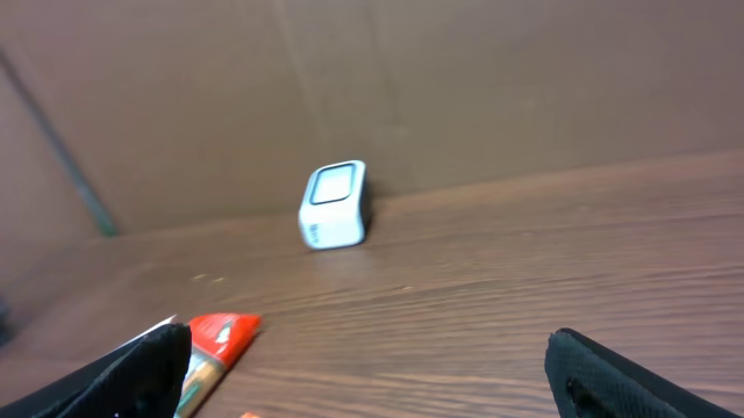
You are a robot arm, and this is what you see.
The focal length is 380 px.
Left or right: which way must the jaws travel to line up with the small white box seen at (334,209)?
=> left
How far should the end effector advance along its axis to be level with the small white box?
=> 16.5 in
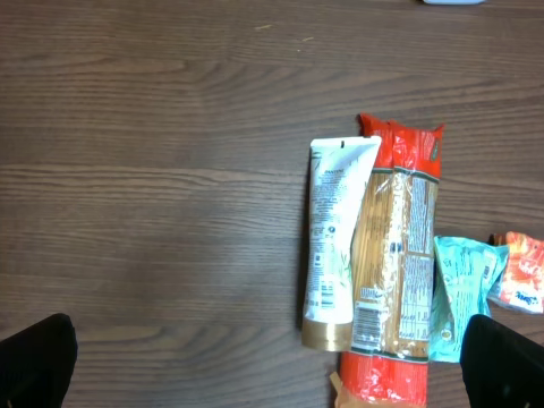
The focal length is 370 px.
Left or right: which way must the jaws travel to line up with the packet seen at (470,261)?
=> right
How far should the end effector advance along its axis to be level with the packet seen at (470,261)?
=> 9.4 in
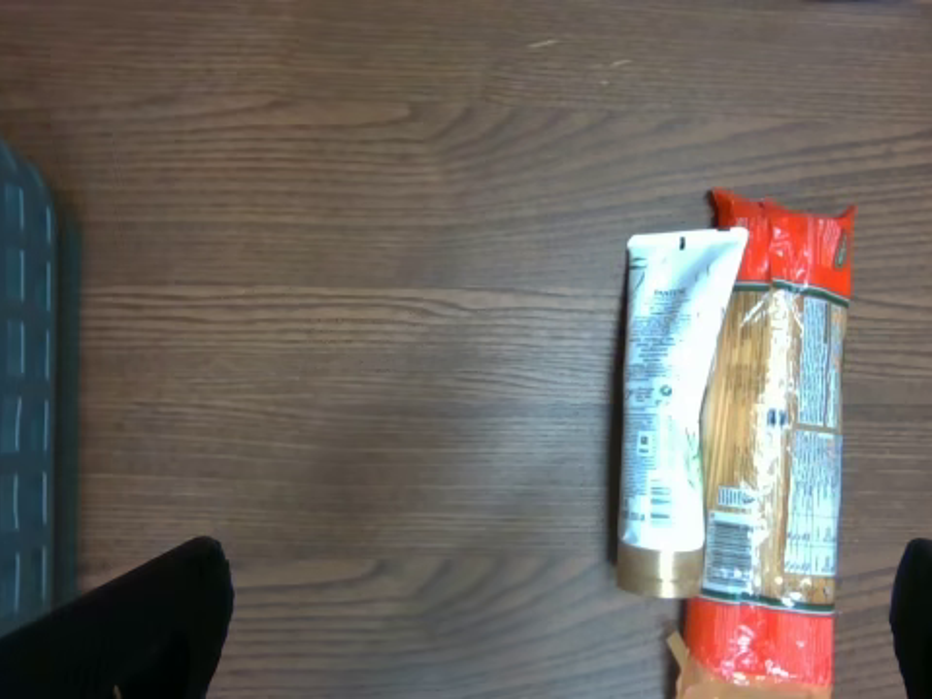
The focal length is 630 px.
Left or right: which way must the jaws travel to line up with the tube seen at (684,263)?
=> right
How far should the end effector advance along its axis to be level with the tube seen at (684,263)?
=> 11.3 in
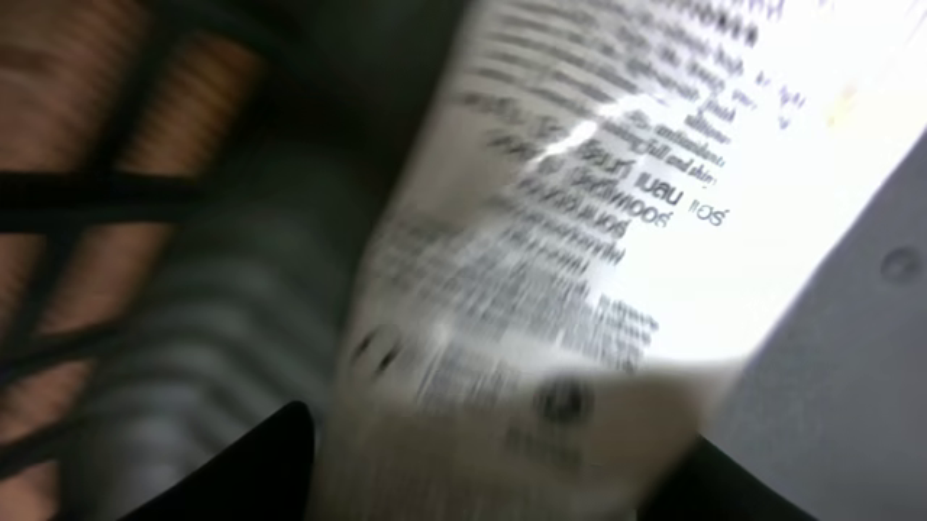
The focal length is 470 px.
Left or right: which way must the jaws travel to line up with the tube?
=> right
